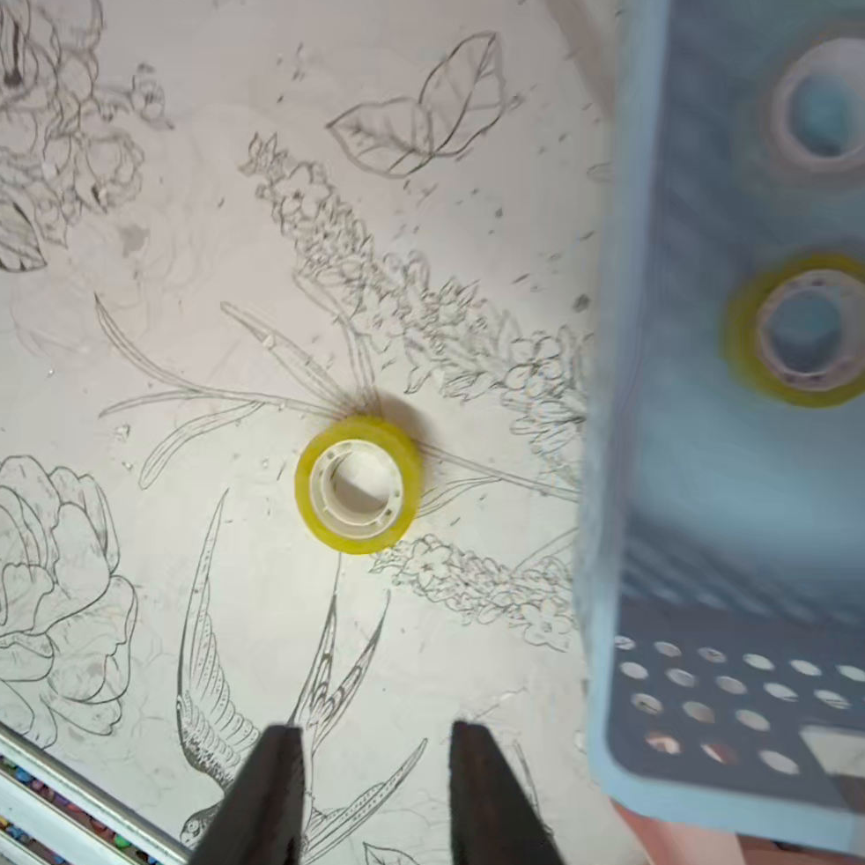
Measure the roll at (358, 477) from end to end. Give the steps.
True size: about 4.9 cm
Edges: (358, 417), (358, 554)
Size in pixels = 554 - 417 = 137 px
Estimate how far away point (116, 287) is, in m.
0.247
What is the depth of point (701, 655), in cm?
20.5
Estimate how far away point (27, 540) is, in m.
0.273
